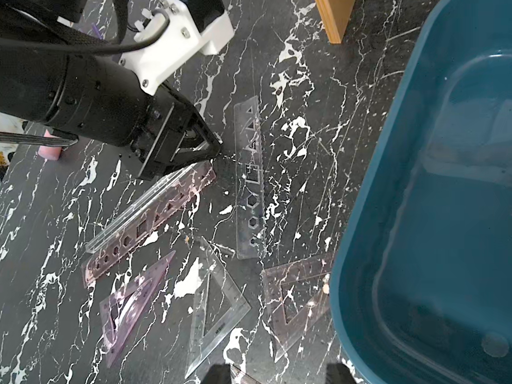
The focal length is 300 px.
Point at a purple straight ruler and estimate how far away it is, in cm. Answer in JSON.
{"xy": [148, 212], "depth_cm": 35.3}
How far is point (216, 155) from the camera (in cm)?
32.7
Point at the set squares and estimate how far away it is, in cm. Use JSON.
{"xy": [215, 311], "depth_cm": 28.1}
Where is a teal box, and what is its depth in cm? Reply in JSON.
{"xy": [354, 232], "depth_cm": 17.8}
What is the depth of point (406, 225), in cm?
22.4
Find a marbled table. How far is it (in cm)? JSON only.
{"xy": [46, 353], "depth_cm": 36.5}
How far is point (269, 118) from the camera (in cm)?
31.3
